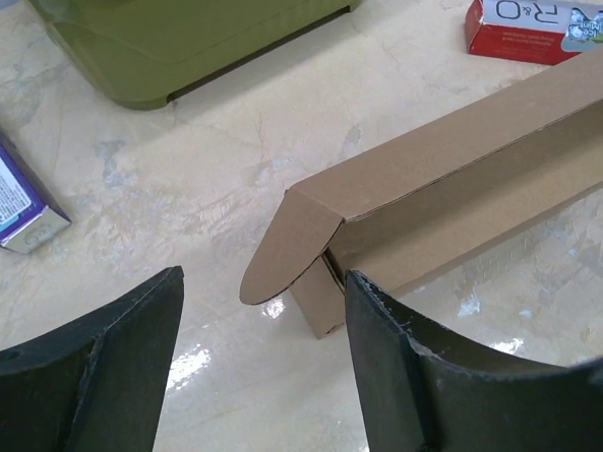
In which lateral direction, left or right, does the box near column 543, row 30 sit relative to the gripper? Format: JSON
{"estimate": "right"}
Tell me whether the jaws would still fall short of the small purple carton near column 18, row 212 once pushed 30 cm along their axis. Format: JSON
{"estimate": false}
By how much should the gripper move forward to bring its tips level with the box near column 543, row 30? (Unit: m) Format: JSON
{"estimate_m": 0.316}
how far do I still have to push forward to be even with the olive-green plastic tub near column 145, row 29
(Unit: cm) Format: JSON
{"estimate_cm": 23.0}
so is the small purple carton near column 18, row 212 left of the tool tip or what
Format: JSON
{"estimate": true}
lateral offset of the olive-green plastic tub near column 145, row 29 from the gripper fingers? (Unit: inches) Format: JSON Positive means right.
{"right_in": -3.9}
